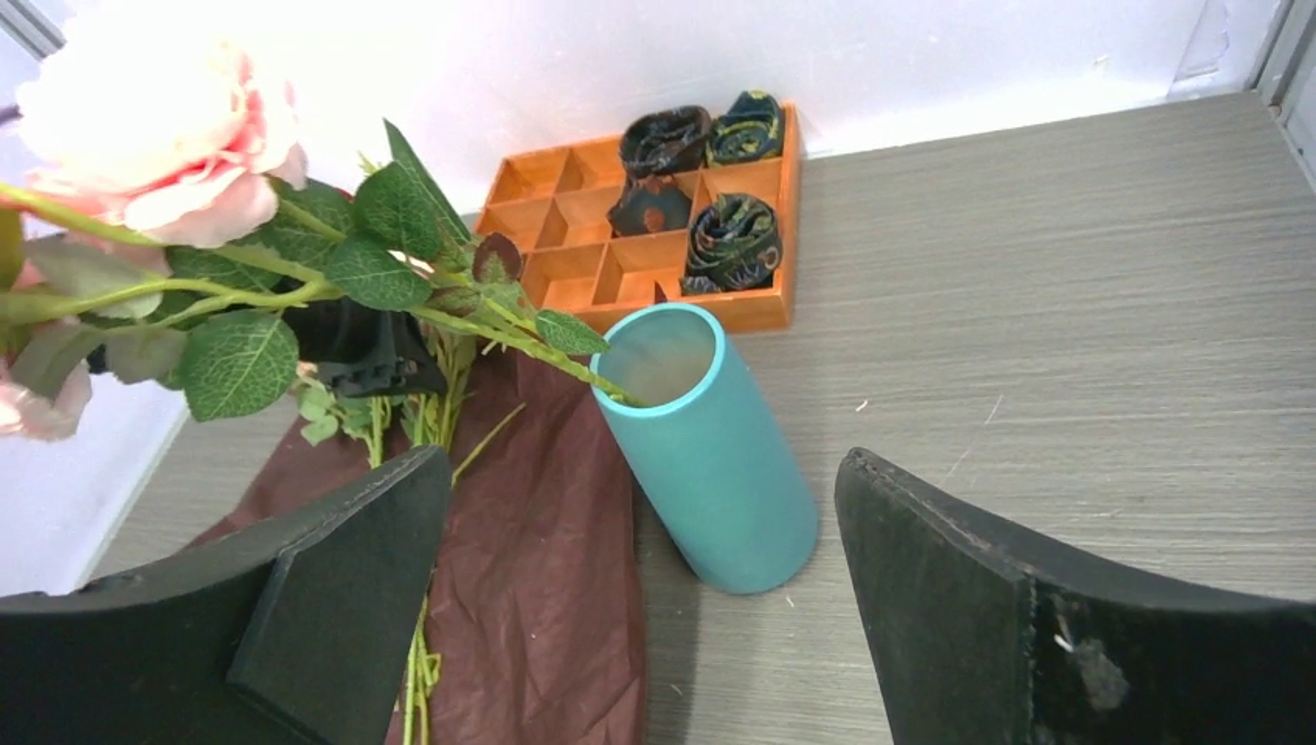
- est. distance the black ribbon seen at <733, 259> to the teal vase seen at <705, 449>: 10.3 inches.
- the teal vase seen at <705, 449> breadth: 3.1 inches.
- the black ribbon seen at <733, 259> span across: 3.0 inches.
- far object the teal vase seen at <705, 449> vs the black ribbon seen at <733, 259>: The black ribbon.
